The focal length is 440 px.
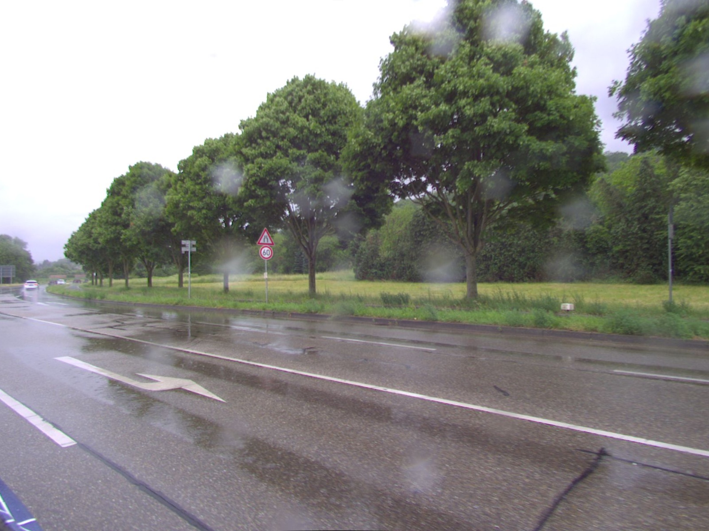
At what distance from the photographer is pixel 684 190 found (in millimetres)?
37032

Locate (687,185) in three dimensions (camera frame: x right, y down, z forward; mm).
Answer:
(27357, -6430, 37215)

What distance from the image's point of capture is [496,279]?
156ft

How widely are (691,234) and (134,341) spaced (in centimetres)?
4090

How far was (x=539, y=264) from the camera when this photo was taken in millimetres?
44760

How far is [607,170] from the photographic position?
15.4 m

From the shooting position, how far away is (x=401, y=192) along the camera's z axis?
20503 millimetres

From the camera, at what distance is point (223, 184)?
23.8m

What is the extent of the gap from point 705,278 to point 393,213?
88.8 ft

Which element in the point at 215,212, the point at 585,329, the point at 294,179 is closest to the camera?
the point at 585,329

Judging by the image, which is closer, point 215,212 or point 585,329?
point 585,329

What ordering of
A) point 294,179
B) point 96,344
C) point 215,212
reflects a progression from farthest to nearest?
1. point 215,212
2. point 294,179
3. point 96,344

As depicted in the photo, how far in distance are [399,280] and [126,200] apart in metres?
32.3

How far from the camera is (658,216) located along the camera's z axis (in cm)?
3719

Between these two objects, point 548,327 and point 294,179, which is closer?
point 548,327

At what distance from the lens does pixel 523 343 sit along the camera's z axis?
10964 millimetres

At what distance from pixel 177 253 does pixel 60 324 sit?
23.8 m

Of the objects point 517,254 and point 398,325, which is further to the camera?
point 517,254

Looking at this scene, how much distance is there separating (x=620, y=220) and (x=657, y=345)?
39.5m

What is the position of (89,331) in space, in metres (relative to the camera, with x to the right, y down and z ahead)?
(-7.52, 1.83, 12.33)

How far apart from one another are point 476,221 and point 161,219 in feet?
83.4

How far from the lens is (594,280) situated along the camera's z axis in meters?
41.2

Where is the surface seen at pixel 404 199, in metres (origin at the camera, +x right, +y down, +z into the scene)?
(2.09, -2.70, 18.66)
